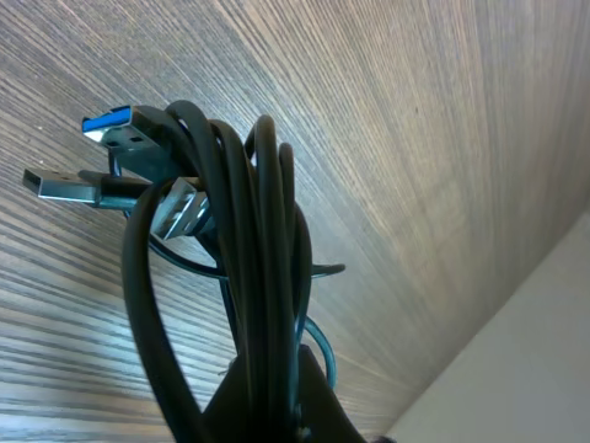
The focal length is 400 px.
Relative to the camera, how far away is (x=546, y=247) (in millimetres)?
796

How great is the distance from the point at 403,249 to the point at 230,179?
1.180ft

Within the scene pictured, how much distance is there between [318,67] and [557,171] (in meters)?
0.51

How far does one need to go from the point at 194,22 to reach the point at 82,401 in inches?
9.53

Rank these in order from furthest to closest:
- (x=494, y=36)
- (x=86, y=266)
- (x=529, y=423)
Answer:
1. (x=529, y=423)
2. (x=494, y=36)
3. (x=86, y=266)

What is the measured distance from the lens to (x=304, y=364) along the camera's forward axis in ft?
0.26

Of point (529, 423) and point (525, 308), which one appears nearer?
point (529, 423)

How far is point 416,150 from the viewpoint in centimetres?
33.6

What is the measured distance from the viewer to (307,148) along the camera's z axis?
259mm

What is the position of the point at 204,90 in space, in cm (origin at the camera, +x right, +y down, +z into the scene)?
(-4.5, -6.5, 19.5)

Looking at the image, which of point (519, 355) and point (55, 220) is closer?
point (55, 220)

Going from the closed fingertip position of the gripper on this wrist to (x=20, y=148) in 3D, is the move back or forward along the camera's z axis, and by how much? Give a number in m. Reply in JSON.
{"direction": "forward", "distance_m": 0.064}

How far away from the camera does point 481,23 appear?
0.30m

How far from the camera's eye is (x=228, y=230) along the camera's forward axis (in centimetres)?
8.1

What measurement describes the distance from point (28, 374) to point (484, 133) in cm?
41.5

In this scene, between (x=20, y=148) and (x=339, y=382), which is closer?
(x=20, y=148)

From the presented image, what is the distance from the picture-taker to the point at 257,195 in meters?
0.09

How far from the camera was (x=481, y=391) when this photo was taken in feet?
2.61

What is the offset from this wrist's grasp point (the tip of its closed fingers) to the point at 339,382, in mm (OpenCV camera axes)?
(62, 173, 419)

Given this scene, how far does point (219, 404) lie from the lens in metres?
0.06

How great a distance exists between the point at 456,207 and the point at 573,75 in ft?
0.63

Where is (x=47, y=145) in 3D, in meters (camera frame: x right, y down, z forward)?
(-0.105, -0.032, 0.165)

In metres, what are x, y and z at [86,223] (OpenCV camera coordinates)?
(-0.104, 0.001, 0.193)

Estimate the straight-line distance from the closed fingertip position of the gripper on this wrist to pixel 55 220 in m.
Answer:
0.14

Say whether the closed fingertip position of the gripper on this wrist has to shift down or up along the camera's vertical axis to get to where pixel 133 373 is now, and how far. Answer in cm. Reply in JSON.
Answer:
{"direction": "down", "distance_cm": 7.1}

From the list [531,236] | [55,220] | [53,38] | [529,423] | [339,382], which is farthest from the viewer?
[529,423]

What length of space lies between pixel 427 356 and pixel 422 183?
433 millimetres
